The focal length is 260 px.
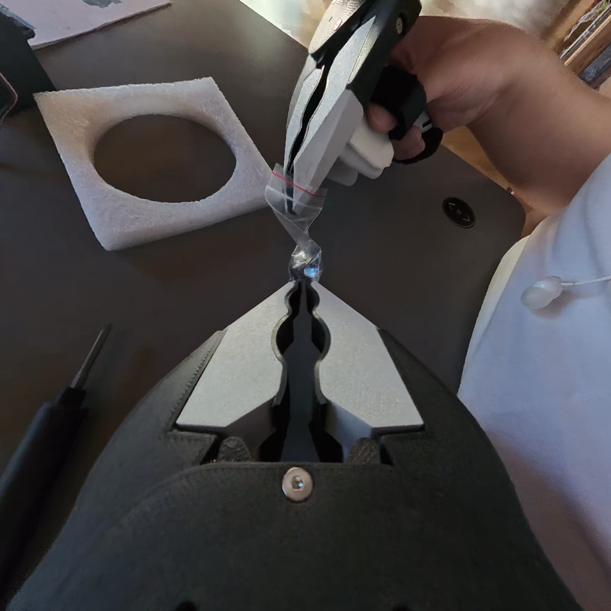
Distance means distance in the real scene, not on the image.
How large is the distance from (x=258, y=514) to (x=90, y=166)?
19.9cm

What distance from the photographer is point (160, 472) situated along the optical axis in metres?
0.056

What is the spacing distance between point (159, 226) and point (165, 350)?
0.073 m

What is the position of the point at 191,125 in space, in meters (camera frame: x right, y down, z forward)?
(-0.089, -0.139, 0.199)

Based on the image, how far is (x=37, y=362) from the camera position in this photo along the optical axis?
0.401 feet

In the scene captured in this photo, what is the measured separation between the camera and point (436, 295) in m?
0.198

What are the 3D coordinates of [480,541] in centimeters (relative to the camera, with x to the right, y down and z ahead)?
(2.9, 3.9, 4.3)

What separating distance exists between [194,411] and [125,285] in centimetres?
11.3

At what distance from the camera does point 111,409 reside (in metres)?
0.123

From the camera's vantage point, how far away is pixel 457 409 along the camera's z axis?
0.068 metres

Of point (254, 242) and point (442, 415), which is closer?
point (442, 415)

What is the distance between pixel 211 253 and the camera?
165mm

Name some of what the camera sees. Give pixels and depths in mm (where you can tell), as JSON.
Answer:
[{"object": "small clear zip bag", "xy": [295, 211]}, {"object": "dark table", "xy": [380, 251], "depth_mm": 200}, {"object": "black screwdriver", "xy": [49, 413], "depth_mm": 106}]

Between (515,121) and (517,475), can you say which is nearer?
(517,475)

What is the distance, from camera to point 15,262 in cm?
13.5

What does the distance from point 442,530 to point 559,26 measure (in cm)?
671.0

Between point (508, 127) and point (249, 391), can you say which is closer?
point (249, 391)

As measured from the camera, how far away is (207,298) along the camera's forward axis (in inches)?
6.06
